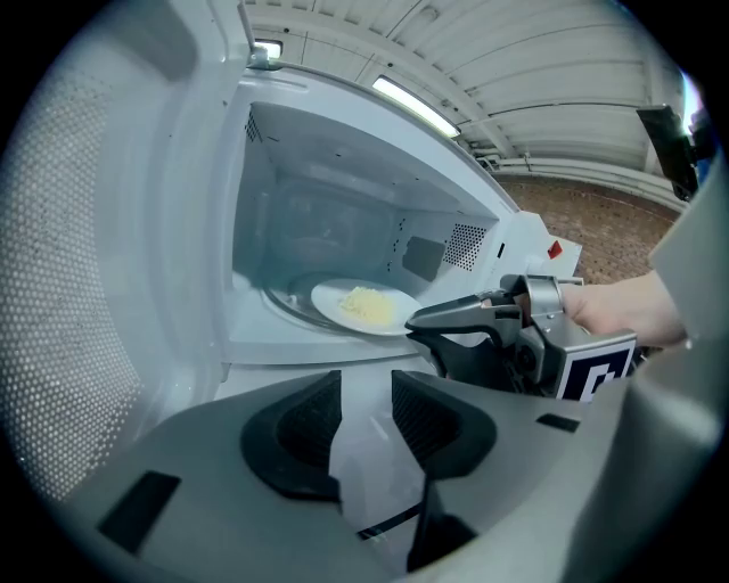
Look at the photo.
What depth would a depth sensor at the camera report for the open microwave at (332, 195)?
Answer: About 32.1 centimeters.
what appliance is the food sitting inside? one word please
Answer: microwave
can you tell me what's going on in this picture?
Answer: a hand-held gripper is holding the edge of a white plate of pale yellow shredded food in an open microwave, with another gripper in the foreground.
Let me check the distance from the open microwave at (332, 195) to point (261, 315).
Answer: The distance is about 27.5 centimeters.
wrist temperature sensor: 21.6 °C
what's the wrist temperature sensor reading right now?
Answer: the wrist temperature sensor reads 21.6 °c.
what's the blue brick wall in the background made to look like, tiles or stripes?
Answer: neither, the brick wall is brown, not blue
